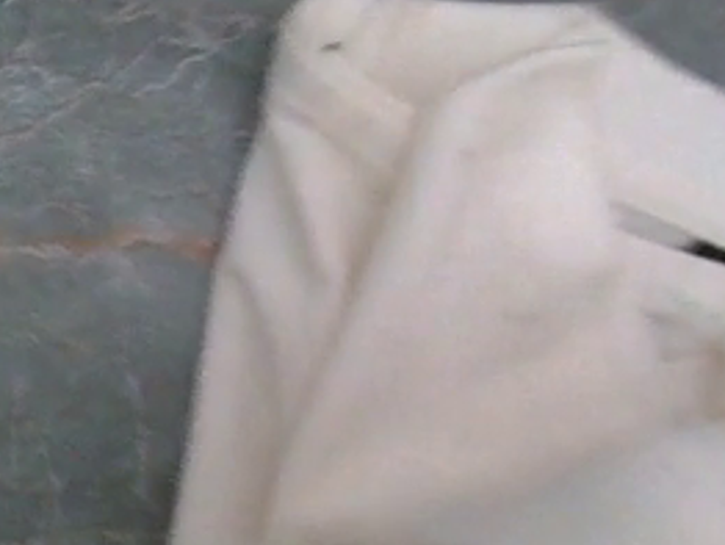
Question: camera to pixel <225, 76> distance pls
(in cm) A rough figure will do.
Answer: 20 centimetres.

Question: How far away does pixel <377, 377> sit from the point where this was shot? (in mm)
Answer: 192 millimetres.

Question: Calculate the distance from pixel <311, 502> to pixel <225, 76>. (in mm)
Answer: 78 millimetres.

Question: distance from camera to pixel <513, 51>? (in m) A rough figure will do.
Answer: 0.21 metres.

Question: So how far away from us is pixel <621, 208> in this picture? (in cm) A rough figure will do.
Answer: 22 centimetres.

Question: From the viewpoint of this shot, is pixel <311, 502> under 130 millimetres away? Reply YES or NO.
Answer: NO.

